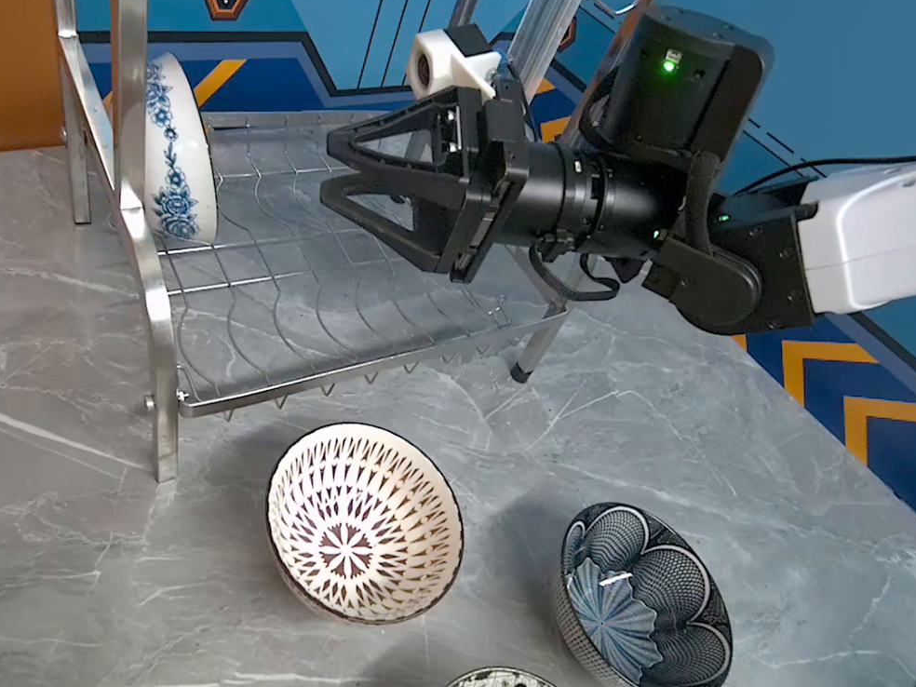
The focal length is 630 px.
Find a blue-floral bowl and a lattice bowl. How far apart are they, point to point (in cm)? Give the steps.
Blue-floral bowl: pixel (181, 159), depth ≈ 39.1 cm
Lattice bowl: pixel (361, 521), depth ≈ 39.3 cm
Offset across the image ≈ 24.0 cm
Depth offset = 39.3 − 39.1 = 0.2 cm
Straight-line distance = √(offset across the image² + depth offset²) = √(24.0² + 0.2²) = 24.0 cm
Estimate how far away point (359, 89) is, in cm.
75.8
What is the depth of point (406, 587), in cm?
36.0
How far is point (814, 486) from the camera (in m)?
0.58
